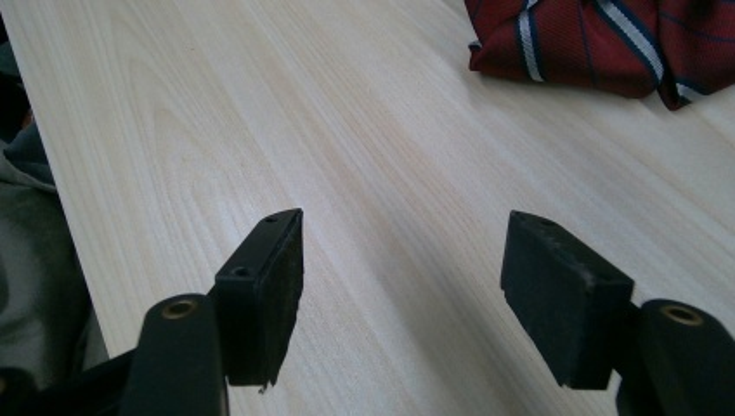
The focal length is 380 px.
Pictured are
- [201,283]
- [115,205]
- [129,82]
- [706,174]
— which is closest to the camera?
[706,174]

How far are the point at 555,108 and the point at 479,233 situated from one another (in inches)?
2.38

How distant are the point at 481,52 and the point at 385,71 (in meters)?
0.045

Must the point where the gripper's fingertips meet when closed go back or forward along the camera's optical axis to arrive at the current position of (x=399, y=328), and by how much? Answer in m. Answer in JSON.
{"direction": "forward", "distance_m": 0.030}

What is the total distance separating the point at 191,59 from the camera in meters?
0.204

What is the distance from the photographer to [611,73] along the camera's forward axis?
0.136 meters

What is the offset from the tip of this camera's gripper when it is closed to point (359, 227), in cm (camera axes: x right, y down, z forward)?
(-1.2, 0.2, 4.4)

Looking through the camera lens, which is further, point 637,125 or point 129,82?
point 129,82

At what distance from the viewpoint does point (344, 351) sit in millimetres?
144

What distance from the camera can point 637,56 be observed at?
0.133 meters

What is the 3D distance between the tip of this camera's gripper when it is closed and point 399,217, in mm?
42

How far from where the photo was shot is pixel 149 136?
7.70 inches

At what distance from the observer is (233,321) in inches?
2.72

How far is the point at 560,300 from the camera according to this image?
7.4 cm

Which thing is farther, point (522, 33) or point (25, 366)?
point (25, 366)

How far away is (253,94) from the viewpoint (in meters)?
0.188

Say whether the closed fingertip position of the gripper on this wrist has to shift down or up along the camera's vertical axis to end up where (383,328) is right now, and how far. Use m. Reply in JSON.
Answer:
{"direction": "down", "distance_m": 0.039}

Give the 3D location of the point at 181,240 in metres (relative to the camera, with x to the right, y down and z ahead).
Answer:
(-0.086, 0.015, 0.174)

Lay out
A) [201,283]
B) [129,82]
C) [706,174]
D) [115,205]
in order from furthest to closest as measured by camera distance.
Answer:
[129,82], [115,205], [201,283], [706,174]

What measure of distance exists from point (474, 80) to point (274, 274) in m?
0.129

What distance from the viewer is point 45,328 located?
0.228 metres

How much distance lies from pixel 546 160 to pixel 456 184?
36 millimetres

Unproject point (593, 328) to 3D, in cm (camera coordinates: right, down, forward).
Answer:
(4.1, 2.2, 6.8)

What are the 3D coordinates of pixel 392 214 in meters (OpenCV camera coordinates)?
(0.011, 0.003, 0.155)

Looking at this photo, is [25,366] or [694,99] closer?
[694,99]

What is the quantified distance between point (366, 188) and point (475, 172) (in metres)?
0.045

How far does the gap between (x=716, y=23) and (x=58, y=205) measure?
1.245 feet
